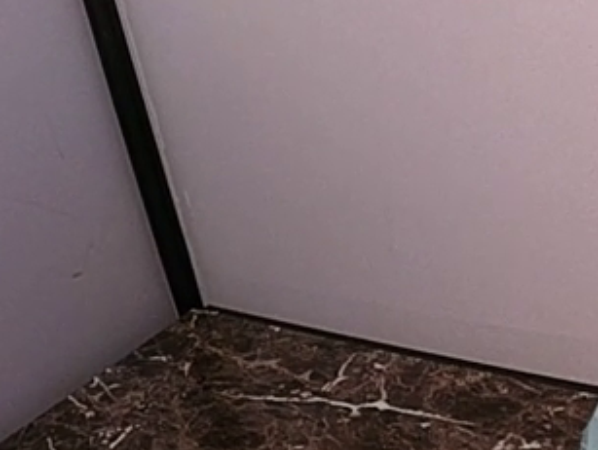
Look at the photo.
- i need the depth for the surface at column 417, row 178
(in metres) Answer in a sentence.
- From the viewpoint of this photo, the surface at column 417, row 178 is 0.666 meters away.
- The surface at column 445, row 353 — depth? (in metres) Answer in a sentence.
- In this image, the depth of the surface at column 445, row 353 is roughly 0.731 meters.
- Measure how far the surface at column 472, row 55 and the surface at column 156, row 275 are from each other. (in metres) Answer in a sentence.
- The distance of the surface at column 472, row 55 from the surface at column 156, row 275 is about 0.560 meters.
